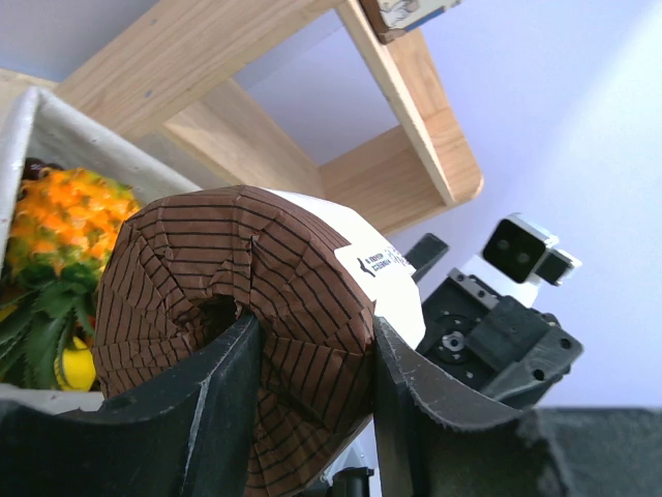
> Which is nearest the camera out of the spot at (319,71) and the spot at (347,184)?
The spot at (347,184), it seems.
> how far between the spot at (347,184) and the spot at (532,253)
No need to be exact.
Straight line: 46 centimetres.
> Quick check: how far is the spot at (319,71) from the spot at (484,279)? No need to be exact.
Roughly 67 centimetres in a straight line.
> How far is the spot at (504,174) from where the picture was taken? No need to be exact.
80 centimetres.
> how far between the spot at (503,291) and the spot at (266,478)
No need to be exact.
Approximately 24 centimetres.
